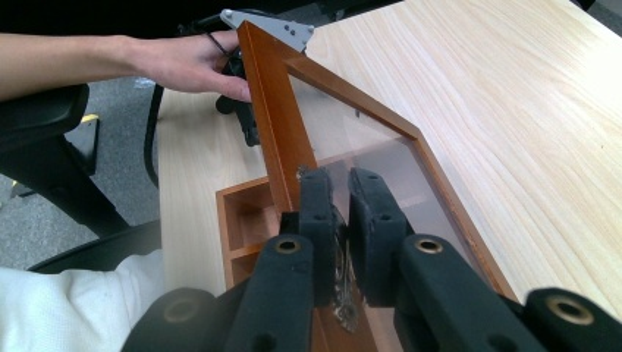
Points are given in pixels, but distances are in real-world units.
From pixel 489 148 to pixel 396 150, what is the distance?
0.428ft

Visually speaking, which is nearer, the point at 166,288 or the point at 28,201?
the point at 166,288

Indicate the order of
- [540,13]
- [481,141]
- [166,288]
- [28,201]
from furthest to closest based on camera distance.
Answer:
[28,201], [540,13], [481,141], [166,288]

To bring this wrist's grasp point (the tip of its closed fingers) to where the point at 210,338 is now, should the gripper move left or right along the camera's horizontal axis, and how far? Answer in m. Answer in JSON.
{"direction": "left", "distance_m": 0.026}

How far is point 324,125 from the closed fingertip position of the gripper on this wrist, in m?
0.108

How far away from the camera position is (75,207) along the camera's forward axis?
0.476 m

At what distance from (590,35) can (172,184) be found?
55.6 centimetres

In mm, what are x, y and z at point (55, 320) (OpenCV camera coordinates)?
(-269, 152, 333)

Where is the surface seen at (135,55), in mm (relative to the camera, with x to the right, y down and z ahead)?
(-169, -118, 306)

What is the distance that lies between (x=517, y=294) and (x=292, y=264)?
0.286 meters

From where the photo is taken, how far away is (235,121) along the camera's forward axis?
0.415m

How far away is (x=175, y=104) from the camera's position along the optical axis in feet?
1.464

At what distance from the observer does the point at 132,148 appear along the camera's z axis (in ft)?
4.185

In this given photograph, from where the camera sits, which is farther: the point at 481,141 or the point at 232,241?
the point at 481,141

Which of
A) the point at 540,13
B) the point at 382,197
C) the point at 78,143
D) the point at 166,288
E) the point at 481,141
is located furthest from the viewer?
the point at 78,143

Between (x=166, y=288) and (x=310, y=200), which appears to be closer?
(x=310, y=200)

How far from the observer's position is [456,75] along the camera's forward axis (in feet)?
1.322

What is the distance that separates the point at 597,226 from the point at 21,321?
1.879 ft

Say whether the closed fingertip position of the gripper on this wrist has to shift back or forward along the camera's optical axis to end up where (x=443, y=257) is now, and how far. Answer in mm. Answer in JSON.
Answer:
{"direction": "back", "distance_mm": 46}

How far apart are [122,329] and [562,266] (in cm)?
45.0

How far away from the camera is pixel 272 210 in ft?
1.122

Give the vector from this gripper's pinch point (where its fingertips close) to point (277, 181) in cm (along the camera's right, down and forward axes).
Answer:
(-2.2, -0.6, 2.1)

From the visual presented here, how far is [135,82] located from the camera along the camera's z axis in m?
1.478

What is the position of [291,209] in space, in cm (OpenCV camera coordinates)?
(-0.7, 1.2, 11.8)

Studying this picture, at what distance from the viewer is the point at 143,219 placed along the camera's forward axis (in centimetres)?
110.1

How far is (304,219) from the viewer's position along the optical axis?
80mm

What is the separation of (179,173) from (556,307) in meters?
0.387
